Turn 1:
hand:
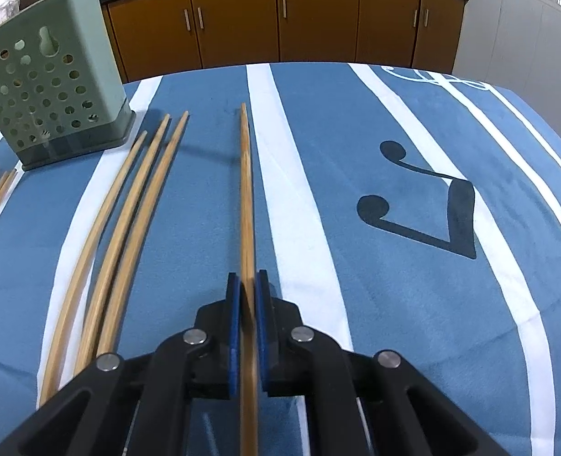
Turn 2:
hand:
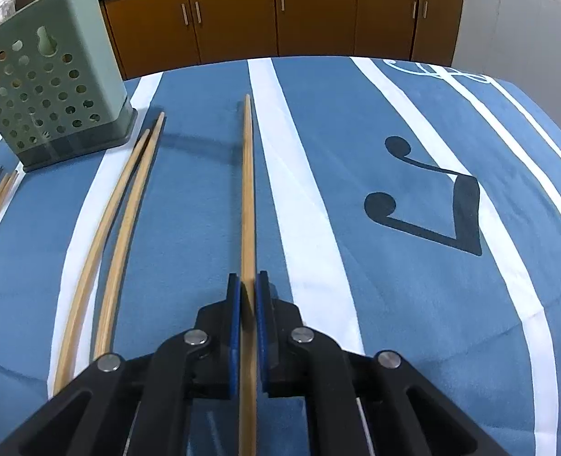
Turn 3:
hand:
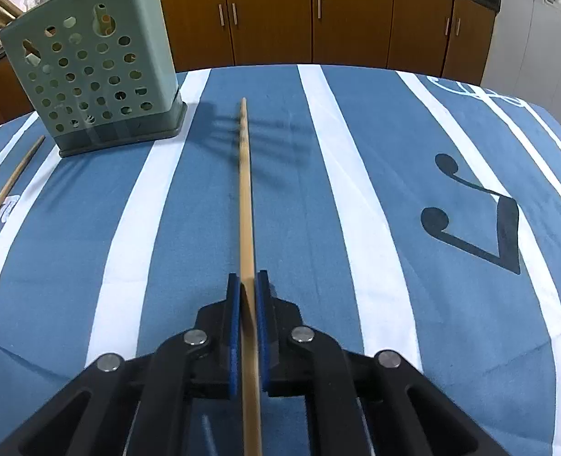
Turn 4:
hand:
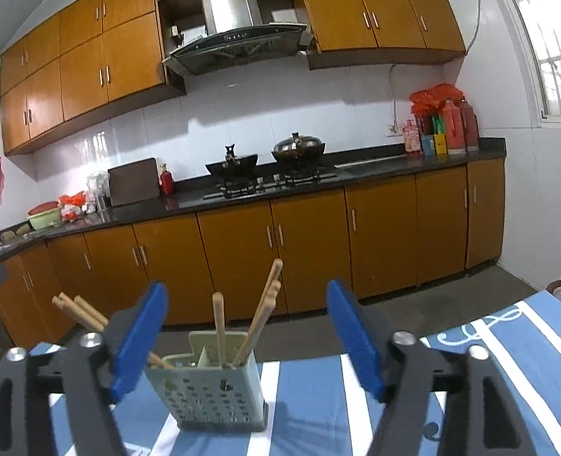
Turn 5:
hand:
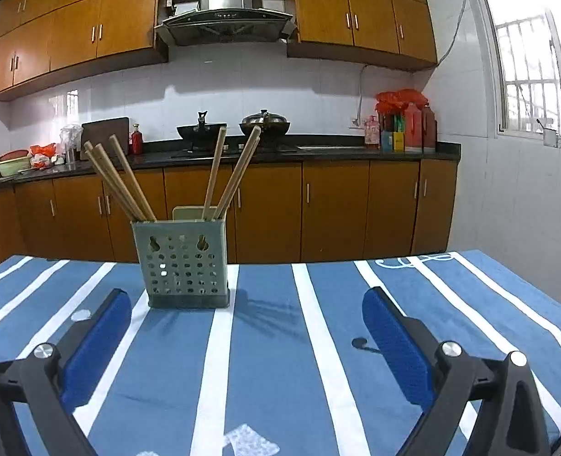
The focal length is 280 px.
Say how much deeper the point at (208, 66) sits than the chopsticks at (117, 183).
About 1455mm.

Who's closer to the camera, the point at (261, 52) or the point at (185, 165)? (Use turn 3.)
The point at (185, 165).

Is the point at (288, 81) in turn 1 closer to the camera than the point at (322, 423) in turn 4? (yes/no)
Yes.

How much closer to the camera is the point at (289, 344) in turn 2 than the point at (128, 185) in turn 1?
99mm.

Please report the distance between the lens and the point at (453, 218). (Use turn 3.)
About 160mm.

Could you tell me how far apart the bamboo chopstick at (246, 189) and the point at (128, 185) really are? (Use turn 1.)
About 86mm.

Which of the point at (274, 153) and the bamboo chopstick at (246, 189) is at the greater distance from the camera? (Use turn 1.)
The point at (274, 153).

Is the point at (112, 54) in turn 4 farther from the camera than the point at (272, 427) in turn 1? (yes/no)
Yes.

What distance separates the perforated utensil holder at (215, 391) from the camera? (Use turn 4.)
About 281mm.

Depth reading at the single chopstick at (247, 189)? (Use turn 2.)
About 168mm.

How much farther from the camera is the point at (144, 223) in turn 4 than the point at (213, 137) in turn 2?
1193mm.

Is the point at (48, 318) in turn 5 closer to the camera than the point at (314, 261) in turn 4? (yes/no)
Yes.

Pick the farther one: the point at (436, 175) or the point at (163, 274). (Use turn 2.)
The point at (436, 175).

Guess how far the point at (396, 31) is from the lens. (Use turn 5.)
About 1535mm.

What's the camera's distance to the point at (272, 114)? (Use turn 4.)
About 1814mm.

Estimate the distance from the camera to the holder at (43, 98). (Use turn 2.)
About 142mm.

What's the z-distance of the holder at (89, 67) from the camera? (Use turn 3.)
About 145mm.

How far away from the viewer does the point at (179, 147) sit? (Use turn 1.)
About 201mm.

